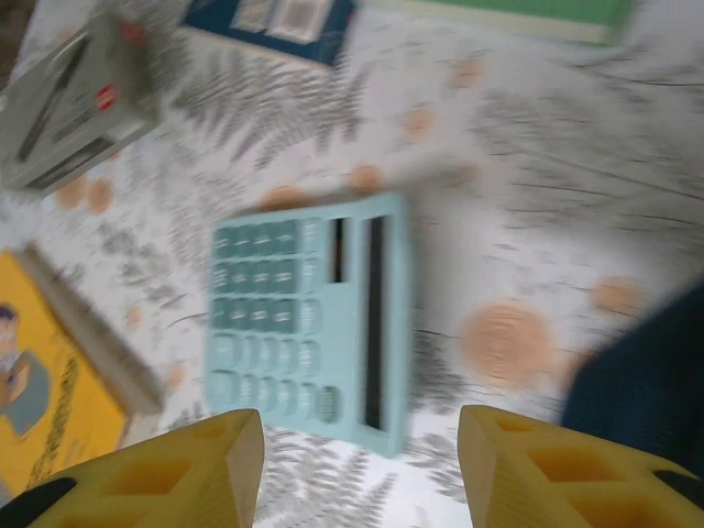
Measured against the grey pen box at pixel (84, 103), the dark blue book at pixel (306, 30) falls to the right in the image.
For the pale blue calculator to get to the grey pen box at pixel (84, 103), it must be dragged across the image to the left.
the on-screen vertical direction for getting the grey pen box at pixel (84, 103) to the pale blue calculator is down
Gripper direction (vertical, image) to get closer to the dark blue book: up.
